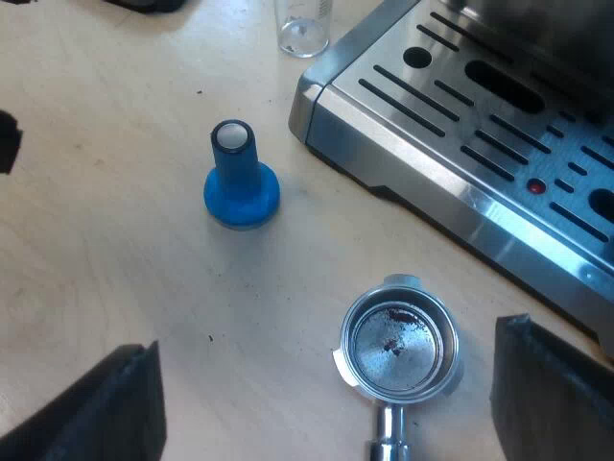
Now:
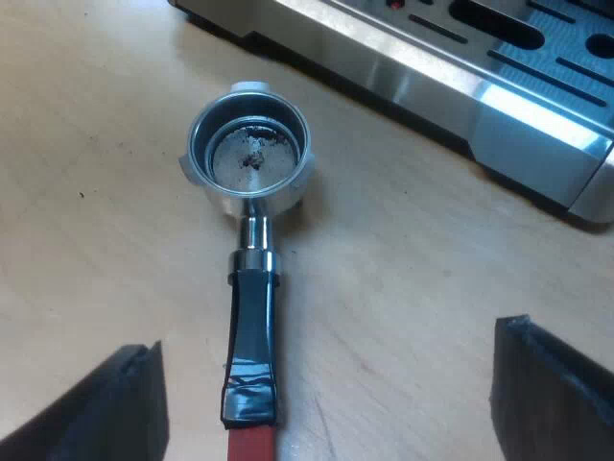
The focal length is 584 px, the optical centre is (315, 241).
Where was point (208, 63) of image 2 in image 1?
[331, 203]
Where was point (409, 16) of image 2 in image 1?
[550, 204]
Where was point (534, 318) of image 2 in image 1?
out of view
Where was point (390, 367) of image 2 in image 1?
out of view
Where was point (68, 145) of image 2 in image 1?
[197, 281]
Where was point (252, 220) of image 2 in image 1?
[389, 409]
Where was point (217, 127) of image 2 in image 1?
[363, 312]
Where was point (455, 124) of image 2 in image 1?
[586, 315]
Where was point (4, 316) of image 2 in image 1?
out of view
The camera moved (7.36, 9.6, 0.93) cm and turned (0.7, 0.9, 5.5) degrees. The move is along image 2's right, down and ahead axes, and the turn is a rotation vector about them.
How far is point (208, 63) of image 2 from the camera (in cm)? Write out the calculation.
Same point in image 1: (331, 203)
Lens distortion: small
Corrected for the turn = (331, 203) rotated by (-0.7, -0.9, -5.5) degrees = (318, 209)
Parallax in y = 209 - 63 = 146 px
Pixels from centre = 209 - 241 = -32 px
Depth = (focal length * move down - pixels from centre * move ahead) / parallax = (584 * 9.6 - (-32) * 0.93) / 146 = (5606.4 - (-29.76)) / 146 = 5636.16 / 146 = 38.6 cm
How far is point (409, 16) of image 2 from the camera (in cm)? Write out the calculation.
Same point in image 1: (550, 204)
Lens distortion: small
Corrected for the turn = (550, 204) rotated by (-0.7, -0.9, -5.5) degrees = (535, 190)
Parallax in y = 190 - 16 = 174 px
Pixels from centre = 190 - 241 = -51 px
Depth = (focal length * move down - pixels from centre * move ahead) / parallax = (584 * 9.6 - (-51) * 0.93) / 174 = (5606.4 - (-47.43)) / 174 = 5653.83 / 174 = 32.5 cm
